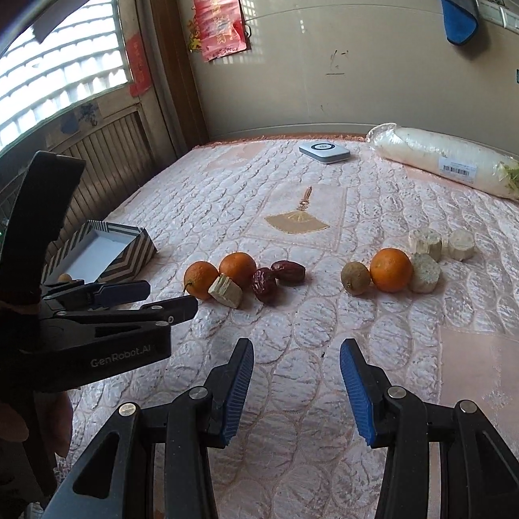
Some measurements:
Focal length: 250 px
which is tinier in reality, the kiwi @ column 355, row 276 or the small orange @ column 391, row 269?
the kiwi
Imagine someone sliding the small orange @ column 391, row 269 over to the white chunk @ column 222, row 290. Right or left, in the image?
left
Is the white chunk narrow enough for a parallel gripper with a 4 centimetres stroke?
yes
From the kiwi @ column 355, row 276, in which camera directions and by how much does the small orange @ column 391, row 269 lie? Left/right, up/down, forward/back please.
right 2.5 centimetres, up 0.5 centimetres and back 1.0 centimetres
